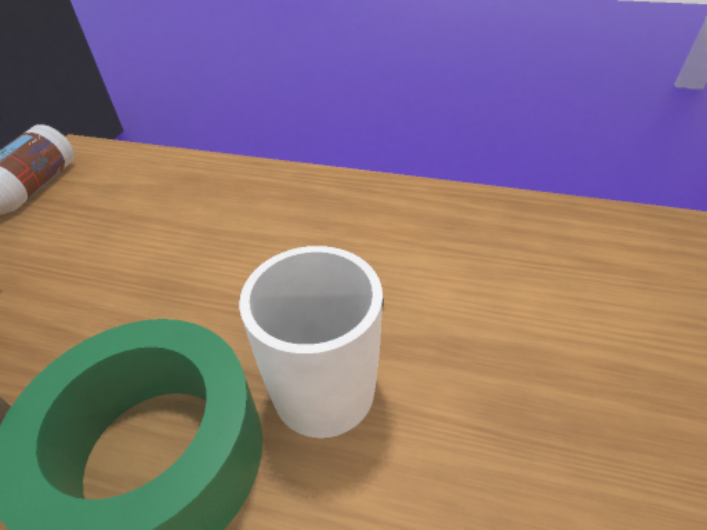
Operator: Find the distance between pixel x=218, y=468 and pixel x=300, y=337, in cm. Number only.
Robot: 9.6
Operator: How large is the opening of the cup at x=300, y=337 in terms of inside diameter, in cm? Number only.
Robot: 5.8
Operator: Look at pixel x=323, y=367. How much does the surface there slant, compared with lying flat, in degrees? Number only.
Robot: 90
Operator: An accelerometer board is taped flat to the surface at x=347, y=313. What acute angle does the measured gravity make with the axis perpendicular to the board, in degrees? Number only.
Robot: 88
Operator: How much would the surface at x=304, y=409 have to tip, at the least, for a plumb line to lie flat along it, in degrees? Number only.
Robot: 2
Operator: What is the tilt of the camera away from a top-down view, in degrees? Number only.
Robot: 45
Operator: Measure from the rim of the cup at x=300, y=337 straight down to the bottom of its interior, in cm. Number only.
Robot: 8.3
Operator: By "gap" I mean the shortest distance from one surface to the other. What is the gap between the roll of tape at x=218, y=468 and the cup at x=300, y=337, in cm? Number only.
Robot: 0.8
